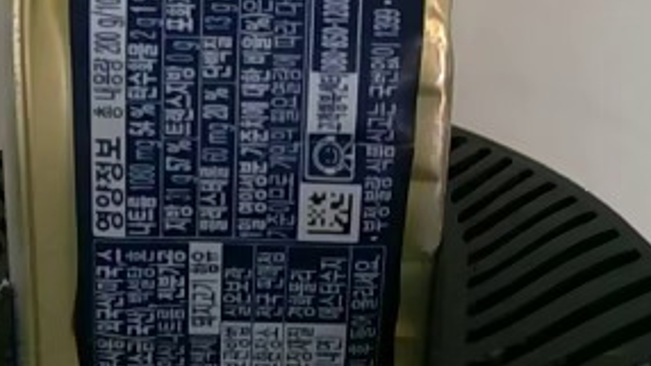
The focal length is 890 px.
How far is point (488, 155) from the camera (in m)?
0.12
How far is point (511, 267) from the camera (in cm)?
10.1
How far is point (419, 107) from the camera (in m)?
0.10
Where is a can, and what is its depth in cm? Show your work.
Pixel: (249, 223)
Edges: (10, 226), (440, 226)
Size in pixels = 440 − 10 = 430 px
Physical size ≈ 4.8 cm
Distance from the camera = focal length × physical size ÷ size in pixels = 890 × 4.8 ÷ 430 = 9.9 cm
